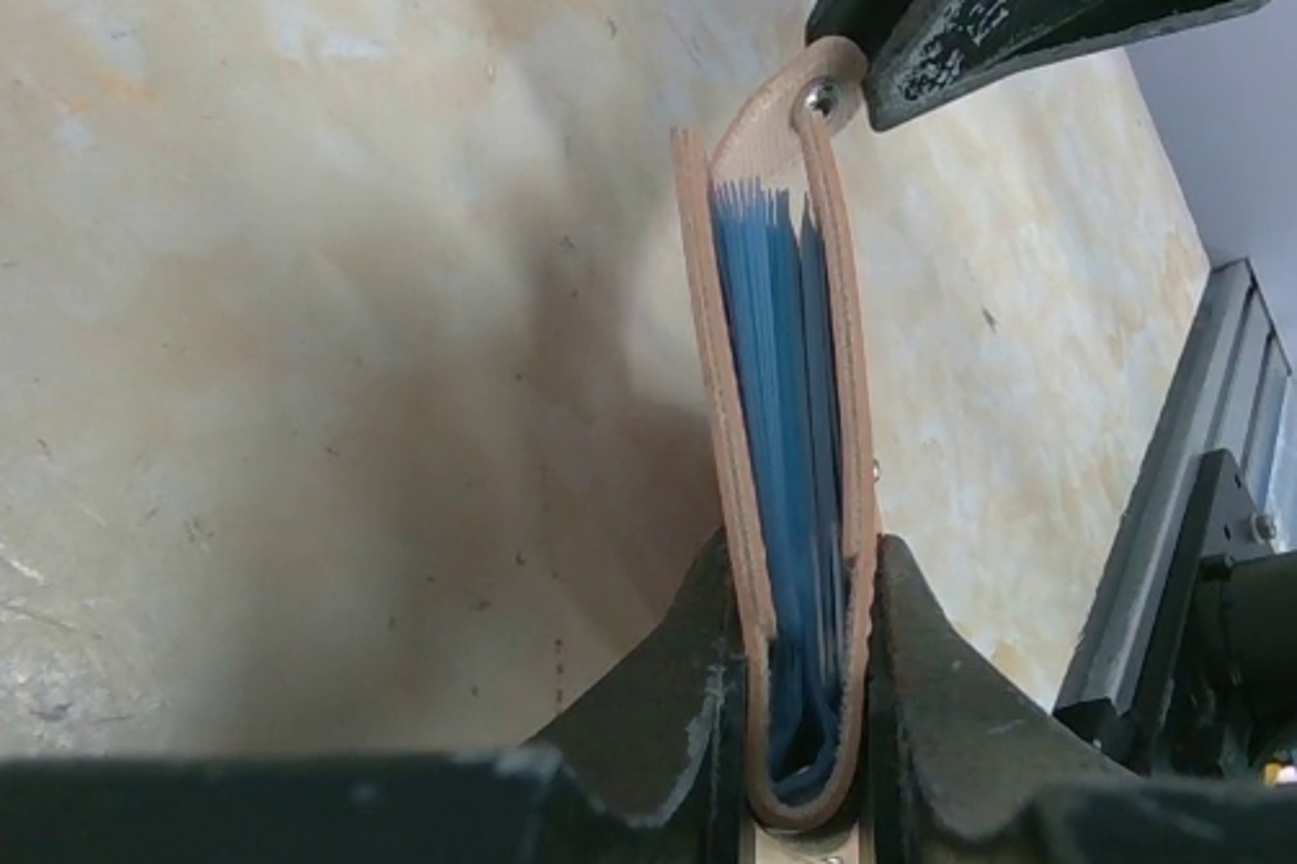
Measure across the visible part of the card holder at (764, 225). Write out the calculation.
Actual size ≈ 1.6 cm
Edge pixels: (711, 439), (868, 433)
Size in the image = √((868 - 711)² + (439 - 433)²) = 157 px
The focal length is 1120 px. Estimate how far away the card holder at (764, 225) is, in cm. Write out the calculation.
Depth = focal length · actual size / size in the image = 1120 · 1.6 / 157 = 11.4 cm
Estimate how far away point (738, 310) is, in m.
0.117
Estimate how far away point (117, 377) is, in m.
0.117
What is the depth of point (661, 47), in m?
0.216
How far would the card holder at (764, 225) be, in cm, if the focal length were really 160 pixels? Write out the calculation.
Depth = focal length · actual size / size in the image = 160 · 1.6 / 157 = 1.6 cm
